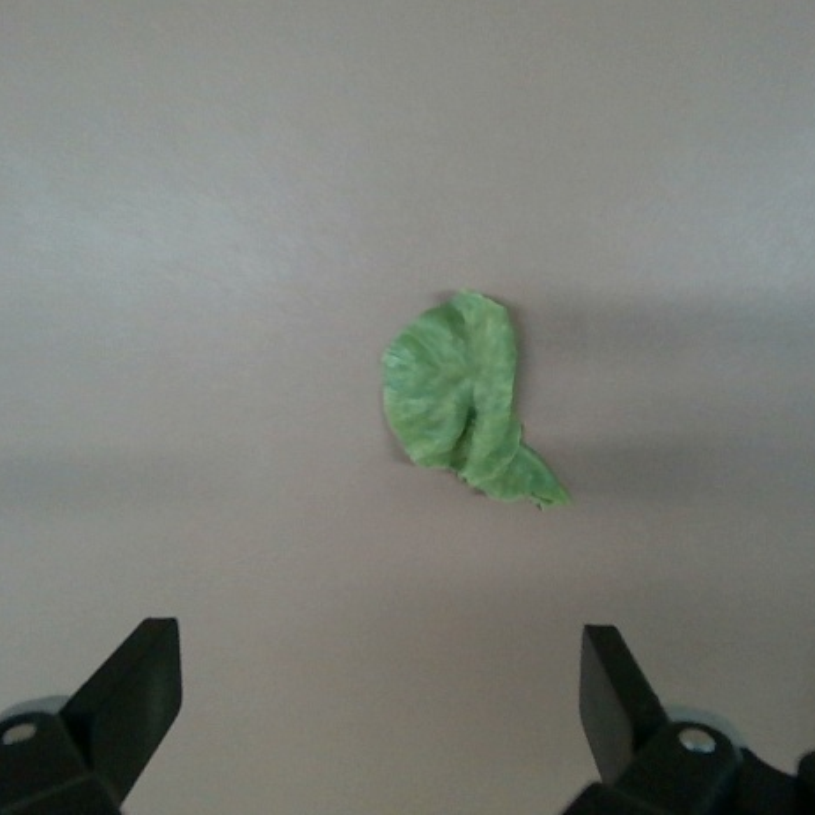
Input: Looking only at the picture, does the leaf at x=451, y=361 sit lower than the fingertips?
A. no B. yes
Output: A
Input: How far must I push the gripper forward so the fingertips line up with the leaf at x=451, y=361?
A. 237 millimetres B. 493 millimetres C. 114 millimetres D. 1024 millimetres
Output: A
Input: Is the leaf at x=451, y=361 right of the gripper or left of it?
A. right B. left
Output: A
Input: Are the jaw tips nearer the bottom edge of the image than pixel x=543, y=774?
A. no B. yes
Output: A
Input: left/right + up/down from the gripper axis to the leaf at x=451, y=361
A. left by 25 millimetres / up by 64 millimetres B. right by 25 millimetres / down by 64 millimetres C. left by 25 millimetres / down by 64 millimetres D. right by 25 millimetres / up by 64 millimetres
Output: D
